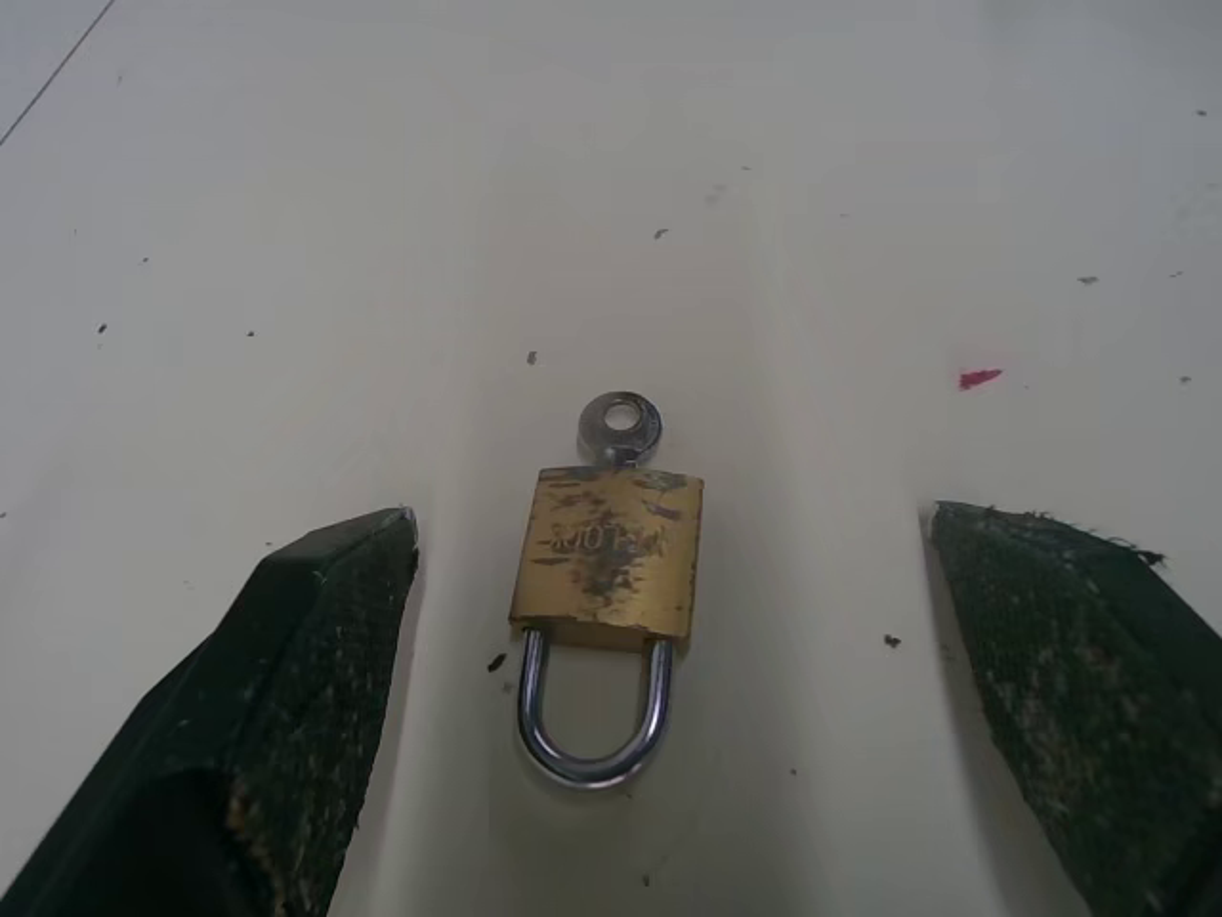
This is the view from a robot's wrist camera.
What would a ruler say the padlock is, lengthwise? I need it in centimeters.
5.5 cm
Measure the width of the padlock from the image. I need it in centimeters.
2.3 cm
